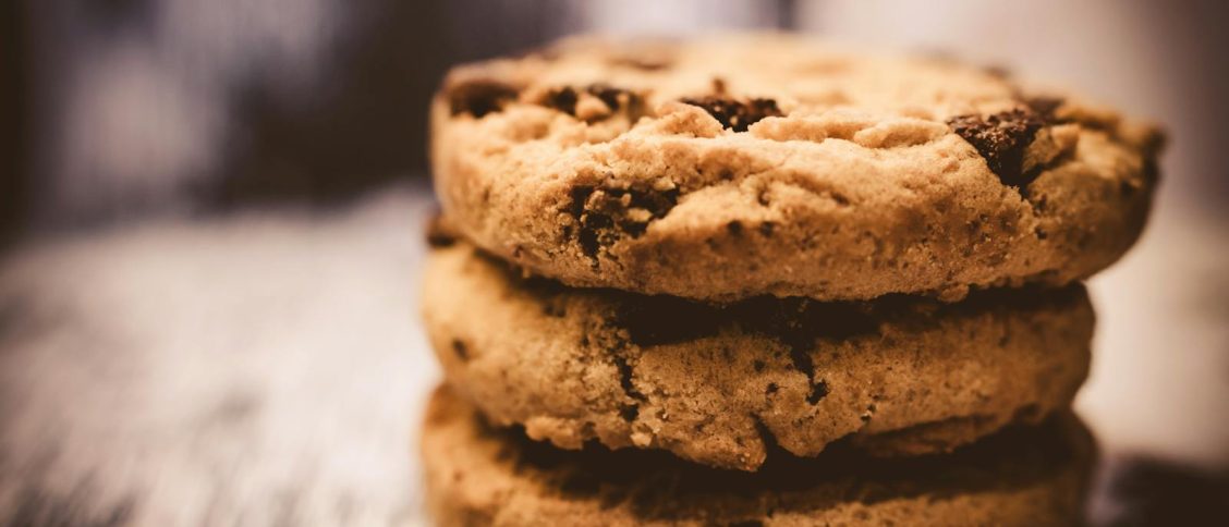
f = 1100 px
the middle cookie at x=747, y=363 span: 57 millimetres
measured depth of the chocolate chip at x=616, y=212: 90 millimetres
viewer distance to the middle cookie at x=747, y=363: 93 millimetres
